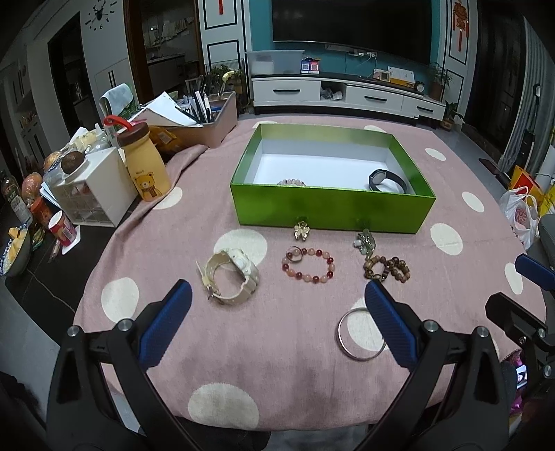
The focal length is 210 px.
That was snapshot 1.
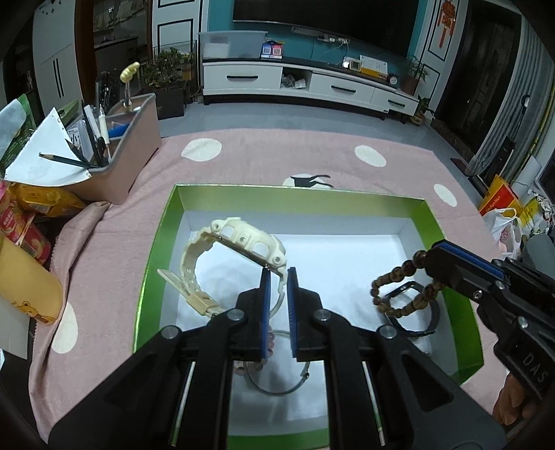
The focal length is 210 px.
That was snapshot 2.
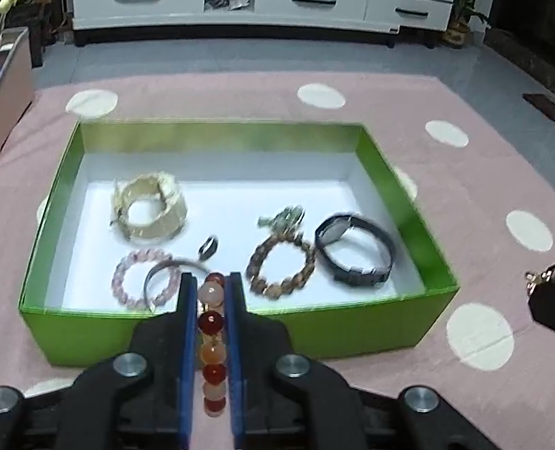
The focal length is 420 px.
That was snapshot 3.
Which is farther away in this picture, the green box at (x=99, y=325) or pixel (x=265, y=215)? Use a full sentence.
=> Of the green box at (x=99, y=325) and pixel (x=265, y=215), the more remote from the camera is pixel (x=265, y=215).
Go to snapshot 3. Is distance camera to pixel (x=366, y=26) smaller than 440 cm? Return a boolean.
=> true
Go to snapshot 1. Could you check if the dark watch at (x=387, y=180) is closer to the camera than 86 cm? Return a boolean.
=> true
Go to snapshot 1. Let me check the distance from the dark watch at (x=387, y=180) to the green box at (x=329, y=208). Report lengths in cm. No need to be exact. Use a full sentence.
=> The Euclidean distance from the dark watch at (x=387, y=180) to the green box at (x=329, y=208) measures 19 cm.
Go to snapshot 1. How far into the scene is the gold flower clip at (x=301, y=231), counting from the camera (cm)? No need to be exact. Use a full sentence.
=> Looking through the camera, the gold flower clip at (x=301, y=231) is about 28 cm away.
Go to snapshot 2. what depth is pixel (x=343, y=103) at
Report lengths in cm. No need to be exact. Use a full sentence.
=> Pixel (x=343, y=103) lies at roughly 162 cm from the camera.
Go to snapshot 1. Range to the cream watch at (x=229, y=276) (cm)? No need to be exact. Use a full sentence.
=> The cream watch at (x=229, y=276) sits 25 cm from the camera.
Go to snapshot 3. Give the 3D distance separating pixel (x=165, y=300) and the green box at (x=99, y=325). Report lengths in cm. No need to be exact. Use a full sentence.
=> The distance separating pixel (x=165, y=300) and the green box at (x=99, y=325) is roughly 9 cm.
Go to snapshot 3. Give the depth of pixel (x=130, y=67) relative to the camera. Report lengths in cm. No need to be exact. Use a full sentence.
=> The camera sees pixel (x=130, y=67) at a depth of 154 cm.
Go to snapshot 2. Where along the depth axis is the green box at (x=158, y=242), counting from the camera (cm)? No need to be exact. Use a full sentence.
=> The picture puts the green box at (x=158, y=242) at a depth of 14 cm.
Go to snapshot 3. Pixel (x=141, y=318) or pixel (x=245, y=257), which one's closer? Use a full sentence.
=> Looking at pixel (x=245, y=257) and pixel (x=141, y=318), what sits nearer the lens is pixel (x=141, y=318).
